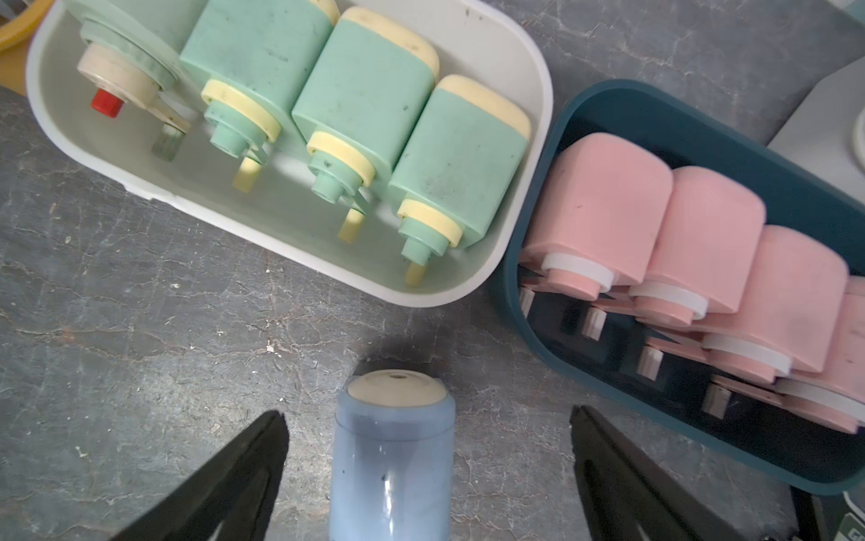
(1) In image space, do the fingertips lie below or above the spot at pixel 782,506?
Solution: The fingertips appear above the spot at pixel 782,506 in the photo.
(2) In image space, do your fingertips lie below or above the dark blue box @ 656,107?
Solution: The fingertips appear below the dark blue box @ 656,107 in the camera image.
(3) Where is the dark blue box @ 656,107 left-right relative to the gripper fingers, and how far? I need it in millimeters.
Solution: Approximately 137 mm right.
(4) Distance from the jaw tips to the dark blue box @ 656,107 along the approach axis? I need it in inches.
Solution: 5.5 in more.
